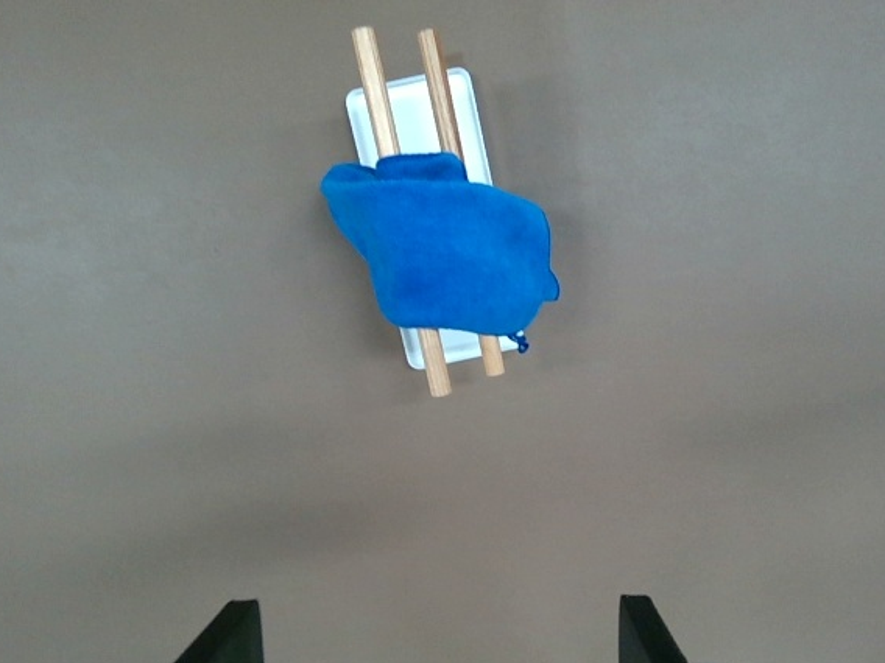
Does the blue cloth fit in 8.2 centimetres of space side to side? no
